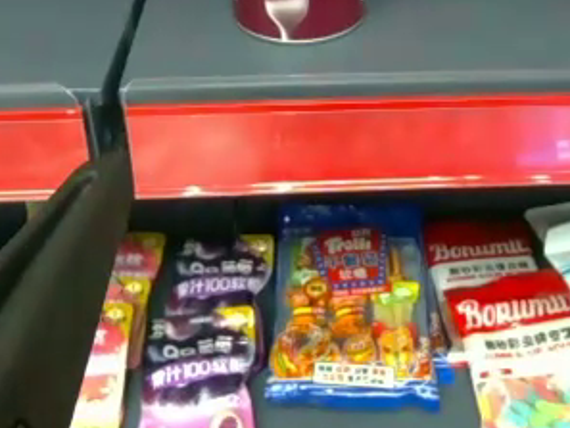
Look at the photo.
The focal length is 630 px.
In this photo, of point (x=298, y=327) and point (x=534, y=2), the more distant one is point (x=298, y=327).
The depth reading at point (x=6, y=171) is 26.8 centimetres.
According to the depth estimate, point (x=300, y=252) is 65.3 centimetres from the camera.
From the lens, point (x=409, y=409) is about 56.5 centimetres away.
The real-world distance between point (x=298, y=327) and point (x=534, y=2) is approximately 38.2 centimetres.
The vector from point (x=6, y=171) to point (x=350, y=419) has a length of 39.8 centimetres.
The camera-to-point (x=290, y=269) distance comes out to 64.1 centimetres.
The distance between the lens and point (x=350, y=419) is 56.4 centimetres.
